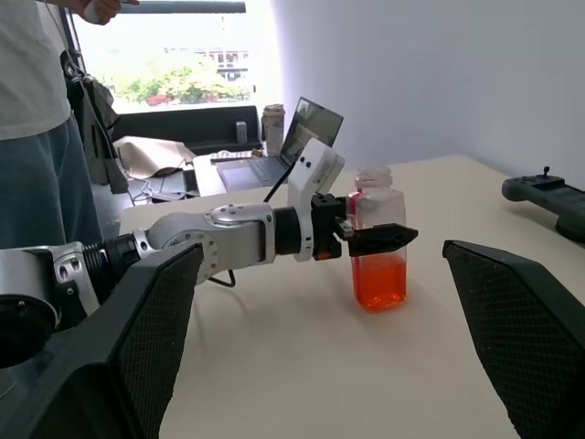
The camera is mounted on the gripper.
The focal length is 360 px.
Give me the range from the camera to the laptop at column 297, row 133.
1.290 metres.
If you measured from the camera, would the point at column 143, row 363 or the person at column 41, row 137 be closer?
The point at column 143, row 363.
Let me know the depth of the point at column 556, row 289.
0.069 metres.
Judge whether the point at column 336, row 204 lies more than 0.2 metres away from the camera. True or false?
True.
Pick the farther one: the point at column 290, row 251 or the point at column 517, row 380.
The point at column 290, row 251.
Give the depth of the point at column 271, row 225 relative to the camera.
0.350 metres.
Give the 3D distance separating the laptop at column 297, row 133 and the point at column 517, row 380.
1.265 metres.
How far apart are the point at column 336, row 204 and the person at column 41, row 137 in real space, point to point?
0.736 metres.
